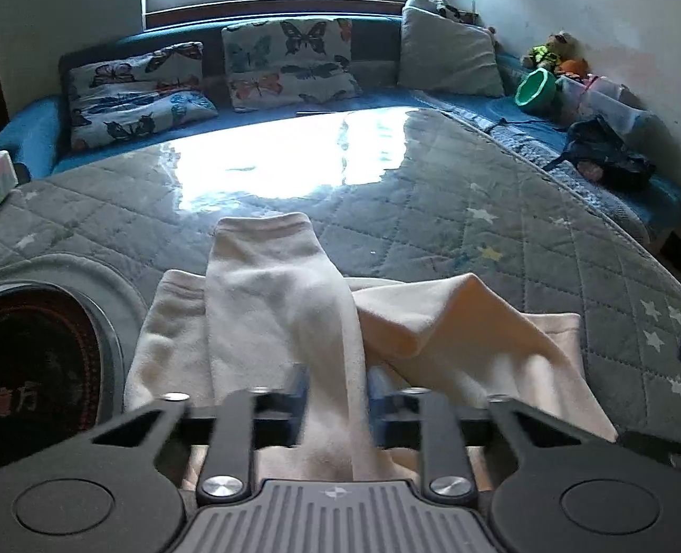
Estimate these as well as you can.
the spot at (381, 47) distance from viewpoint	6 feet
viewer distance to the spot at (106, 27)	4 feet
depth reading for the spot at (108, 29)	4 feet
